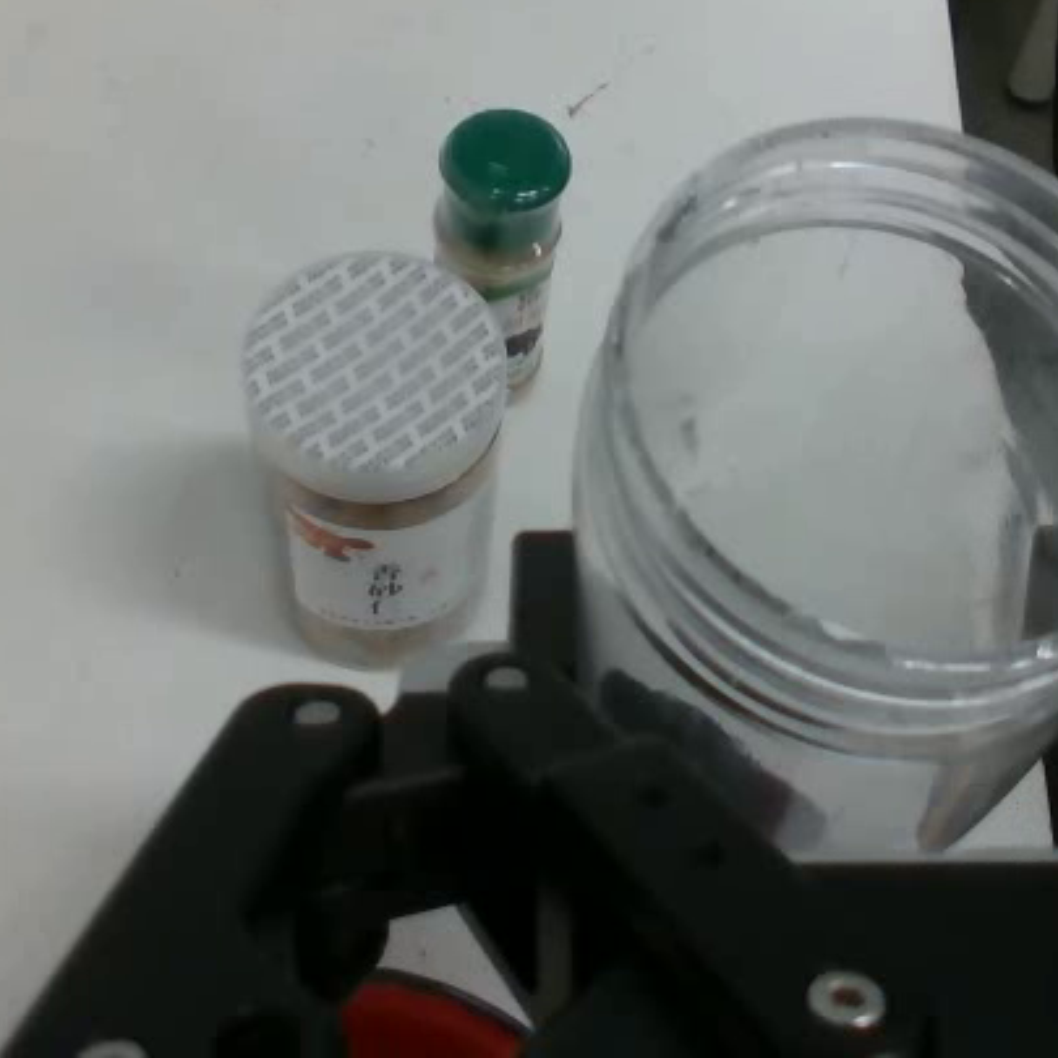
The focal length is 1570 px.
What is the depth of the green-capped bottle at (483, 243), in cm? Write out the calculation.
Physical size: about 3.5 cm
Opposite edges: (434, 236), (556, 255)
Apparent size = sqrt((556 - 434)^2 + (255 - 236)^2) = 123 px
Distance = focal length * physical size / apparent size = 1570 * 3.5 / 123 = 44.7 cm
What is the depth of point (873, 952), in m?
0.10
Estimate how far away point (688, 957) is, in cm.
9.9
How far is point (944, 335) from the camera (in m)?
0.18
